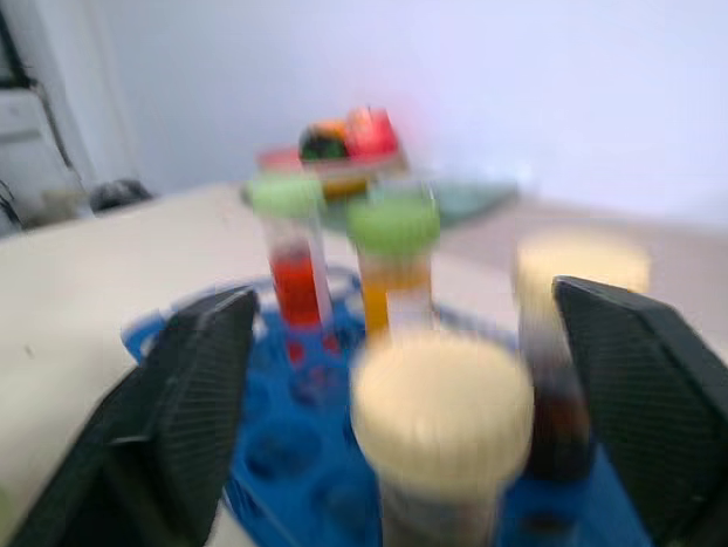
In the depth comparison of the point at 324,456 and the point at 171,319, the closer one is the point at 171,319.
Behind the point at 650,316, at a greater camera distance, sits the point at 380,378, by 2.3 cm.
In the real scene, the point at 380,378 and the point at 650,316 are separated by 4.9 cm, point to point.
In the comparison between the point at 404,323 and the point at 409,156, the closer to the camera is the point at 404,323.
